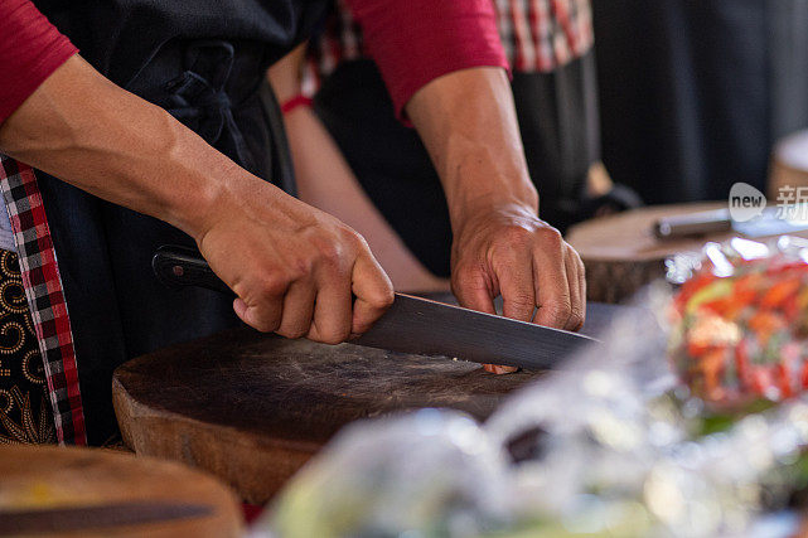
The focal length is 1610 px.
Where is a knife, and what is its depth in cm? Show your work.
Location: (416, 323)
Edge pixels: (151, 266), (594, 342)
Size in pixels = sqrt((594 - 151)^2 + (342 - 266)^2) = 449 px
True size: about 32.3 cm
Depth = focal length * true size / size in pixels = 1610 * 32.3 / 449 = 115.8 cm
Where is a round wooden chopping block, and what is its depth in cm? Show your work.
Location: (279, 401)
Edge pixels: (116, 416), (536, 374)
Size in pixels = sqrt((536 - 116)^2 + (416 - 374)^2) = 422 px
True size: about 29.4 cm
Depth = focal length * true size / size in pixels = 1610 * 29.4 / 422 = 112.2 cm
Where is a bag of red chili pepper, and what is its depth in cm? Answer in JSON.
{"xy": [783, 328], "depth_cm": 90.4}
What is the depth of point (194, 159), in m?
1.12
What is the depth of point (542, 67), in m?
1.90
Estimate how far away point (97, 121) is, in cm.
110.6
